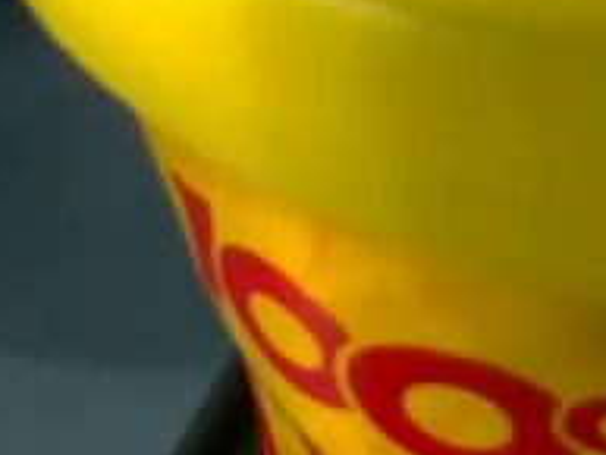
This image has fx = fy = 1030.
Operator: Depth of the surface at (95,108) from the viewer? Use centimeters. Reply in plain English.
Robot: From the viewpoint of this photo, the surface at (95,108) is 40.9 cm away.
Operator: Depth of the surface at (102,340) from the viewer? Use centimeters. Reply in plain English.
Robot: From the viewpoint of this photo, the surface at (102,340) is 33.0 cm away.
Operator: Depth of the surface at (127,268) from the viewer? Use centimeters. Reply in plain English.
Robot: From the viewpoint of this photo, the surface at (127,268) is 35.0 cm away.
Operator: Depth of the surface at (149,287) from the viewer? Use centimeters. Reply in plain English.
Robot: From the viewpoint of this photo, the surface at (149,287) is 34.4 cm away.
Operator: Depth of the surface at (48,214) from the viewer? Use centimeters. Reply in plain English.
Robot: From the viewpoint of this photo, the surface at (48,214) is 37.1 cm away.
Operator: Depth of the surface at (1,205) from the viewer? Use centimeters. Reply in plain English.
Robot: From the viewpoint of this photo, the surface at (1,205) is 37.5 cm away.
